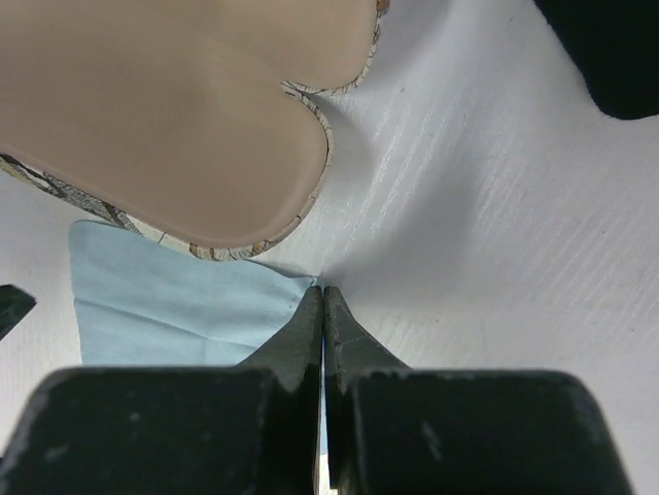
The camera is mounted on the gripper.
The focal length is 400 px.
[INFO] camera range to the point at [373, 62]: 11.9 cm
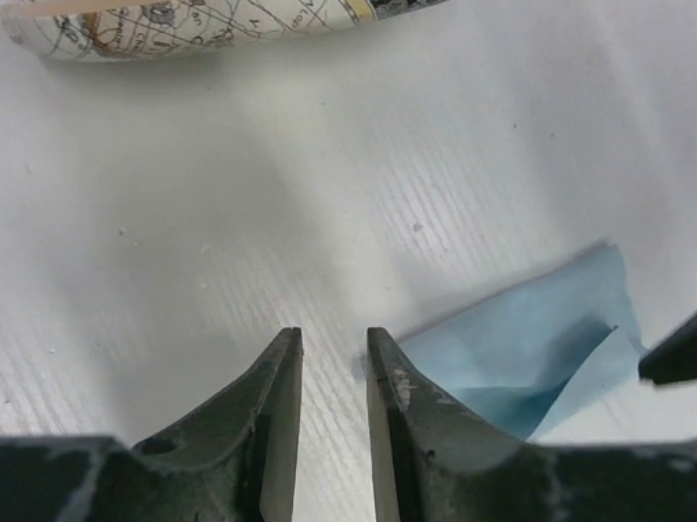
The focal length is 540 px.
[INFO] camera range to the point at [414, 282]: 20.6 cm
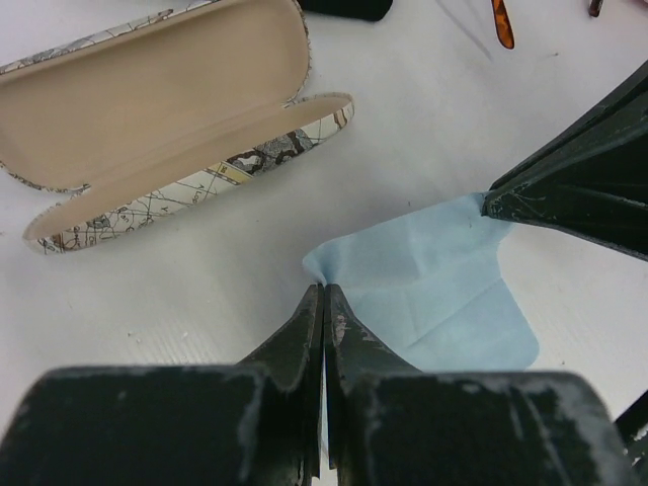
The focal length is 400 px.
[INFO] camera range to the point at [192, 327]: 20.1 cm
